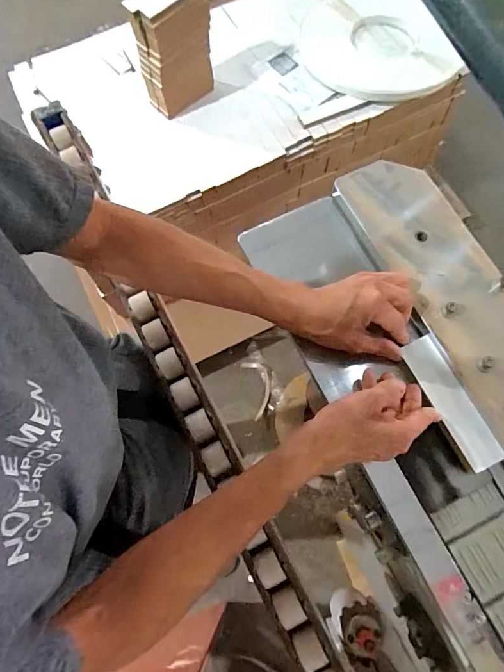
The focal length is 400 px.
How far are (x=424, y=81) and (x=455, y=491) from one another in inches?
41.41

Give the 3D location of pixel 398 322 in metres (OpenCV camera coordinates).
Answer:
(0.154, -0.011, 0.410)

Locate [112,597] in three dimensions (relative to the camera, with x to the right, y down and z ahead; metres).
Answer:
(-0.111, 0.211, 0.304)

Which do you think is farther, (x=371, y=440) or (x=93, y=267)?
(x=93, y=267)

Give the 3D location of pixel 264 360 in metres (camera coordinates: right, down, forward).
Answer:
(0.049, 0.095, 1.374)

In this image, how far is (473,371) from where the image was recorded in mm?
412

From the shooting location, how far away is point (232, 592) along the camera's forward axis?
115.9 cm

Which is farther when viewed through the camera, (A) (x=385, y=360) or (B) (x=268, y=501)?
(A) (x=385, y=360)

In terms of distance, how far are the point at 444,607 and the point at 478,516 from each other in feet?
0.310

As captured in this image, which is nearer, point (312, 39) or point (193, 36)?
point (193, 36)

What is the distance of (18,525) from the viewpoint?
9.44 inches

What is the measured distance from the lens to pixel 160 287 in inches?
17.05

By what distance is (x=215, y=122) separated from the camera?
1018 millimetres

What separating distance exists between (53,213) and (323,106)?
87.5 centimetres

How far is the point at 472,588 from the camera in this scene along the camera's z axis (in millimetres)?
363

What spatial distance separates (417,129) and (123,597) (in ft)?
4.210

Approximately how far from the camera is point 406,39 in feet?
3.474

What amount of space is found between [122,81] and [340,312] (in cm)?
110.0

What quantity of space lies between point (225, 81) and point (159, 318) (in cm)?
85.4

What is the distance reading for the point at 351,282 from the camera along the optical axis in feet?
1.339

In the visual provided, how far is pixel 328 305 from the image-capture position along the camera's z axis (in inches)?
15.77

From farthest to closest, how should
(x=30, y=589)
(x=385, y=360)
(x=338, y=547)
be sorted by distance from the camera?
(x=338, y=547) > (x=385, y=360) > (x=30, y=589)

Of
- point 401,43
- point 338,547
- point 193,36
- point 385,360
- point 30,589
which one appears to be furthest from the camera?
point 338,547
